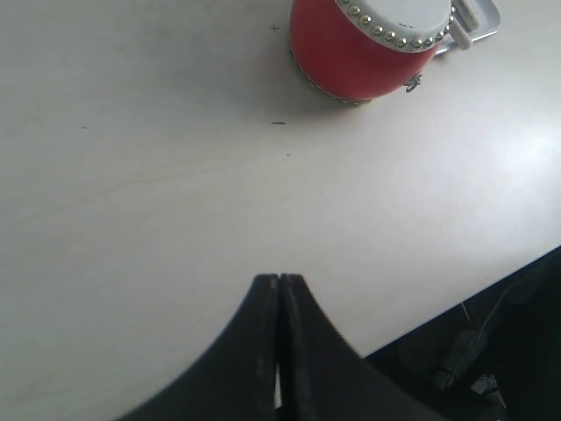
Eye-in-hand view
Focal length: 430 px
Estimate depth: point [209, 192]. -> 354 mm
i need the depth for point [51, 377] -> 279 mm
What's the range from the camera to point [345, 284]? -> 370 mm
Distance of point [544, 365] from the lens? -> 462 mm
